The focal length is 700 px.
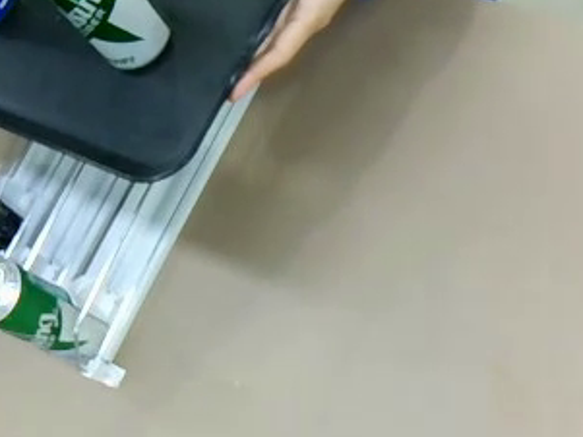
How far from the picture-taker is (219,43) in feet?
1.63

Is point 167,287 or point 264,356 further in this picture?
point 167,287

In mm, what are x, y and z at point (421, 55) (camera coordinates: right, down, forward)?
(119, -150, 628)

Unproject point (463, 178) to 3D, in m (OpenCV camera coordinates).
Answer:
(0.142, -0.034, 0.571)

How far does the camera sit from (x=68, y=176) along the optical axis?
0.68 metres

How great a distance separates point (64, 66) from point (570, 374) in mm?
455

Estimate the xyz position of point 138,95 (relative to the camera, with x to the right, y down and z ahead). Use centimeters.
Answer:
(-11.0, -9.1, 50.2)

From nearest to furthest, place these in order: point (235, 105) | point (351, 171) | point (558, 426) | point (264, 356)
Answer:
point (558, 426)
point (264, 356)
point (351, 171)
point (235, 105)

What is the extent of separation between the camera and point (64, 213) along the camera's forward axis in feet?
2.18

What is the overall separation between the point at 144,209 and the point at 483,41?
1.136 feet

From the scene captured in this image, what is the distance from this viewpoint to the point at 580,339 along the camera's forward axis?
0.49m

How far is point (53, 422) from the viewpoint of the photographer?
1.934 ft

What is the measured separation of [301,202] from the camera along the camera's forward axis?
604 mm

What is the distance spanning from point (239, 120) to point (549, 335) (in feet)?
1.10

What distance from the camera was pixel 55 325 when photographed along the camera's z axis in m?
0.53

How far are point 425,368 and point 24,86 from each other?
0.39 meters

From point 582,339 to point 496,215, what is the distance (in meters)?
0.12

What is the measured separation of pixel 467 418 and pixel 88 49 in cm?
40.6

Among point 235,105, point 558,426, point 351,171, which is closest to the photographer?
point 558,426

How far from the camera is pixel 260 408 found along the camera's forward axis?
0.54m

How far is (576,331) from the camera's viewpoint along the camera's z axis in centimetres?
49.8

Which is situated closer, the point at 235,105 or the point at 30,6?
the point at 30,6

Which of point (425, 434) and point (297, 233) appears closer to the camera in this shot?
point (425, 434)
